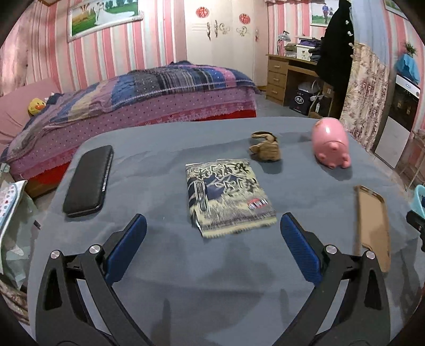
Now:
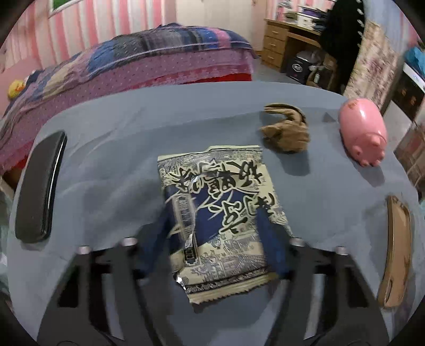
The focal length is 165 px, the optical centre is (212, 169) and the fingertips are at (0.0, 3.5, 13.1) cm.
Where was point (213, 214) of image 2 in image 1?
[218, 187]
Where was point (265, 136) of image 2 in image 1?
[252, 152]
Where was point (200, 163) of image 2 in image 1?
[211, 166]
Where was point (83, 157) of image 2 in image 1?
[129, 164]
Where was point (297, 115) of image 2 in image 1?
[270, 136]
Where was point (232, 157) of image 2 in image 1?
[230, 161]
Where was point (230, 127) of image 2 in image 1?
[230, 148]
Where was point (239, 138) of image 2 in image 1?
[236, 154]
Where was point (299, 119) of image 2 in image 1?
[271, 139]
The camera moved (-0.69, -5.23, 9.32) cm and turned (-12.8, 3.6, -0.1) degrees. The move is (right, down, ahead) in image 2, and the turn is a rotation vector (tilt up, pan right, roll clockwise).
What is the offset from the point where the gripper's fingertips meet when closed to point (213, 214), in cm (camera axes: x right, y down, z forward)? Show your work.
Match in image 1: (218, 187)
Lens distortion: small
Without the rotation = (218, 187) rotated by (12.8, -3.6, 0.1) degrees = (208, 150)
Shift in y = 150 - 214 = -64 px
Pixels from centre = 150 - 169 = -19 px
Depth = (focal length * move down - pixels from centre * move ahead) / shift = (165 * (-5.23) - (-19) * 9.32) / (-64) = (-862.95 - (-177.08)) / (-64) = -685.87 / (-64) = 10.7 cm
Right of the camera = (x - centre x) * depth / focal length = (213 - 212) * 10.7 / 165 = 0.1 cm
Down from the camera = (y - centre y) * depth / focal length = (214 - 169) * 10.7 / 165 = 2.9 cm
From the fingertips = (right, down, depth) - fingertips = (0.1, 2.9, 10.7) - (0.0, 3.5, 13.1) = (0.1, -0.6, -2.4) cm
Would the fingertips close on that exact spot? maybe
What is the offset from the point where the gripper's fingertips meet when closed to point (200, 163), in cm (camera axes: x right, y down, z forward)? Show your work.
Match in image 1: (211, 166)
Lens distortion: small
Without the rotation = (211, 166) rotated by (12.8, -3.6, 0.1) degrees = (200, 128)
Shift in y = 128 - 163 = -35 px
Pixels from centre = 128 - 169 = -41 px
Depth = (focal length * move down - pixels from centre * move ahead) / shift = (165 * (-5.23) - (-41) * 9.32) / (-35) = (-862.95 - (-382.12)) / (-35) = -480.83 / (-35) = 13.7 cm
Right of the camera = (x - centre x) * depth / focal length = (200 - 212) * 13.7 / 165 = -1.0 cm
Down from the camera = (y - centre y) * depth / focal length = (163 - 169) * 13.7 / 165 = -0.5 cm
From the fingertips = (right, down, depth) - fingertips = (-1.0, -0.5, 13.7) - (0.0, 3.5, 13.1) = (-1.0, -4.0, 0.6) cm
Would the fingertips close on that exact spot? no
